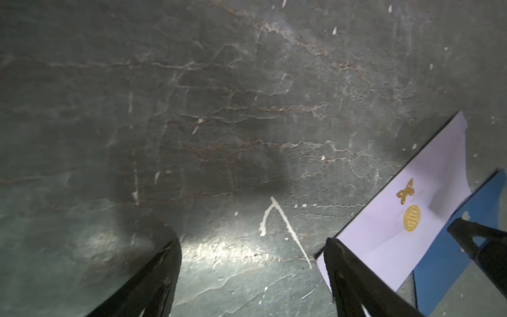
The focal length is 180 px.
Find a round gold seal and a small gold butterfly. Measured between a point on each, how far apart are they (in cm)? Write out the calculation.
Round gold seal: at (412, 214), depth ≈ 18.4 cm
Small gold butterfly: at (409, 190), depth ≈ 17.6 cm
Difference across the image ≈ 2.7 cm
Depth difference = 18.4 − 17.6 = 0.8 cm
Distance = √(difference across the image² + depth difference²) = √(2.7² + 0.8²) = 2.8 cm
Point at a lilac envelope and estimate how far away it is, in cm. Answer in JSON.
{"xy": [389, 248], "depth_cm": 17.7}
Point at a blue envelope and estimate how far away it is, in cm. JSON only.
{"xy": [444, 262], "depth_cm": 22.8}
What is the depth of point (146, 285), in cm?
6.8
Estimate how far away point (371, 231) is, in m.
0.161
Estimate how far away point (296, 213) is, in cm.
12.5
